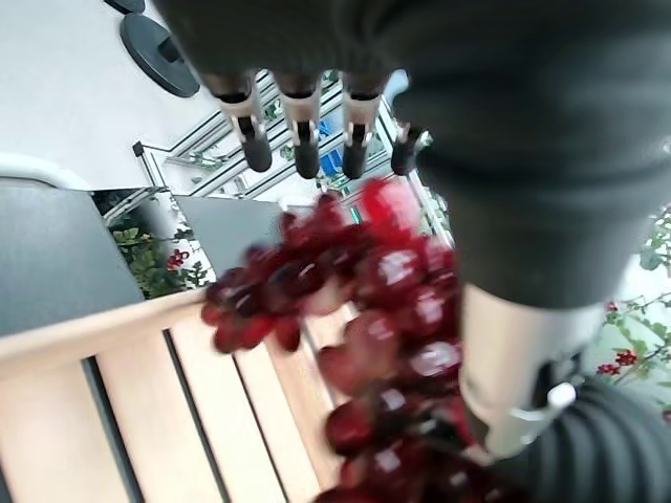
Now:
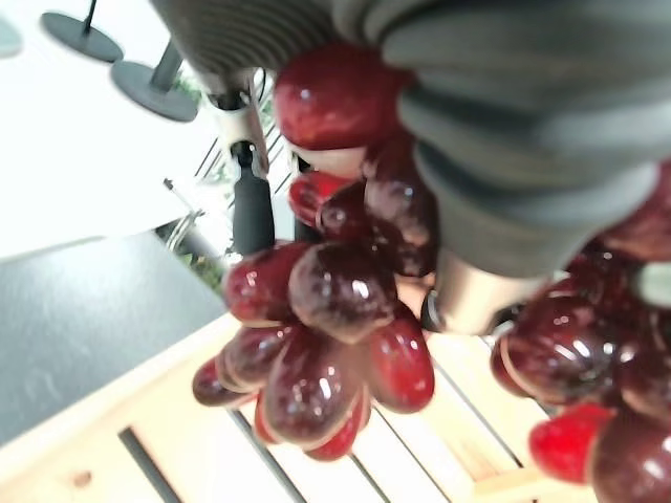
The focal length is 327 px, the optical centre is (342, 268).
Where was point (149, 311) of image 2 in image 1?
[52, 277]
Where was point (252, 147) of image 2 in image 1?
moved
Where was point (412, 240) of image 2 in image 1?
moved
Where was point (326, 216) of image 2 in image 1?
moved
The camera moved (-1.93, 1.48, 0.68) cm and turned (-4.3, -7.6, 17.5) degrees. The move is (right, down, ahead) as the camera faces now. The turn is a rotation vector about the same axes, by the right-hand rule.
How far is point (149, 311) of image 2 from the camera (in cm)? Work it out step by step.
In image 1: (52, 277)
Lens distortion: small
Without the rotation = (52, 277) rotated by (4.3, 7.6, -17.5) degrees = (134, 325)
Shift in x = 134 - 149 = -15 px
Pixels from centre = 134 - 342 = -208 px
Depth = (focal length * move right - pixels from centre * move ahead) / shift = (327 * (-1.93) - (-208) * 0.68) / (-15) = (-631.11 - (-141.44)) / (-15) = -489.67 / (-15) = 32.6 cm
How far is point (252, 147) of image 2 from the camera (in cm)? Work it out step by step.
In image 1: it moved, so can't triangulate
Estimated depth ≈ 12.5 cm
